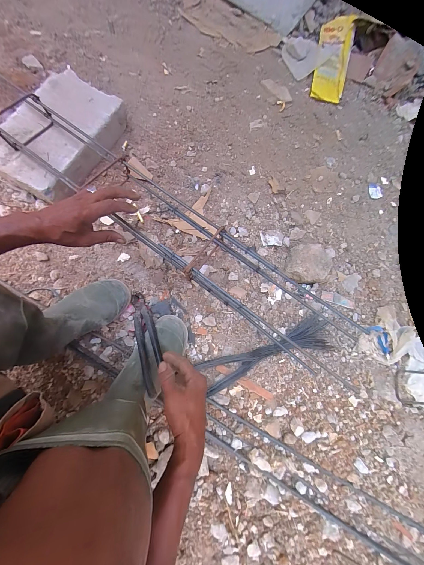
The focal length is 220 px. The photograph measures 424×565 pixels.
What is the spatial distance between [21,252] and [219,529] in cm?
76.5

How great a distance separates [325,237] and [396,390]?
0.40 meters

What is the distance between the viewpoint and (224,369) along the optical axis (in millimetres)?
512

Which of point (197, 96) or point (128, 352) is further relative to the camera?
point (197, 96)

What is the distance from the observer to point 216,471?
0.48m

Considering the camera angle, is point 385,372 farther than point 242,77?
No

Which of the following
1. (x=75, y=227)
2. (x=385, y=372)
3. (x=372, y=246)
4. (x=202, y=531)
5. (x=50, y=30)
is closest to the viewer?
(x=75, y=227)

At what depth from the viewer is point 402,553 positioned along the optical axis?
45.0 cm

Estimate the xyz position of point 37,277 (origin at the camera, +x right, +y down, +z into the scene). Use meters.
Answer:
(-0.429, -0.013, 0.536)

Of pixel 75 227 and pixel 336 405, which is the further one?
pixel 336 405

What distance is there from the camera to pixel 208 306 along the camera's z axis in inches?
21.17

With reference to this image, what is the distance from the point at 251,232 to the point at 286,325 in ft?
0.84

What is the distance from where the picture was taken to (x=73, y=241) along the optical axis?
1.168ft

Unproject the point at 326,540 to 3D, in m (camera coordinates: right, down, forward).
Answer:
(0.235, 0.529, 0.449)

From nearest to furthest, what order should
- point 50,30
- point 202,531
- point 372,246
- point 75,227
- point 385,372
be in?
point 75,227
point 202,531
point 385,372
point 372,246
point 50,30

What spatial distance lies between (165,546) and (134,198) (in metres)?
0.47

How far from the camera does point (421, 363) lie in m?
0.52

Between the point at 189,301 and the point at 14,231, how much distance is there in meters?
0.34

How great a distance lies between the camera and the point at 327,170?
62.0 centimetres

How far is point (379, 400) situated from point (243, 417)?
0.32m

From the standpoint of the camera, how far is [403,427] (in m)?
0.50

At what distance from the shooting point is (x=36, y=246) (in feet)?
1.78

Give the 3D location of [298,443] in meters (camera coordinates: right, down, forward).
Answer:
(0.196, 0.365, 0.494)
